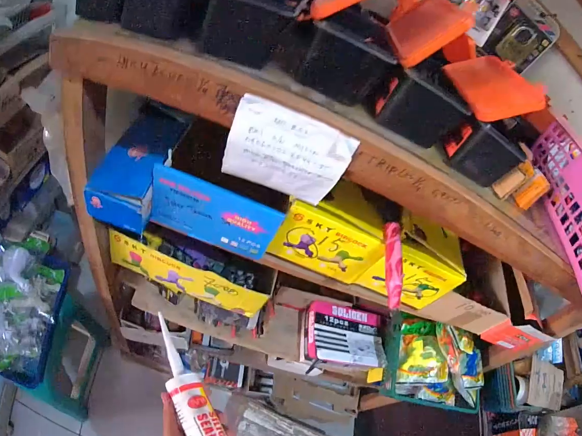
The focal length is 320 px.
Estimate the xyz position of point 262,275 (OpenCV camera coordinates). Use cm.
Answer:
(-6.4, 12.4, 68.1)

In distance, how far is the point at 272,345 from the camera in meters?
0.68

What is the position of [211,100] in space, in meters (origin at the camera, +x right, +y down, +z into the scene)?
(-0.072, -0.105, 0.263)

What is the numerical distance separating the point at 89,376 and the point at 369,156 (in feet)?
3.86

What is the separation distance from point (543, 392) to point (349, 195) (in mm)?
794

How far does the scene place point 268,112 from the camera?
0.26 m

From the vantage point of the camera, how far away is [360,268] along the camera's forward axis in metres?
0.47

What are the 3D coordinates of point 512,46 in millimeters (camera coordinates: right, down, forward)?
(411, -360, 443)

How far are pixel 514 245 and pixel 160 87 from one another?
0.42 m

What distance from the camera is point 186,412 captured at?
0.30 meters

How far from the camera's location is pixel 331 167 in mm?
294

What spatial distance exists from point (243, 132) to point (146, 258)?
366mm

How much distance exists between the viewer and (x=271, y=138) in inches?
11.04

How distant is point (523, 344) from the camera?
553 mm

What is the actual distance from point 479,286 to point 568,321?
242 millimetres

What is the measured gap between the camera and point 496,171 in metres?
0.30

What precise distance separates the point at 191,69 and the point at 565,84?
767 mm

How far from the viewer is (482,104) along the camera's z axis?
0.866ft
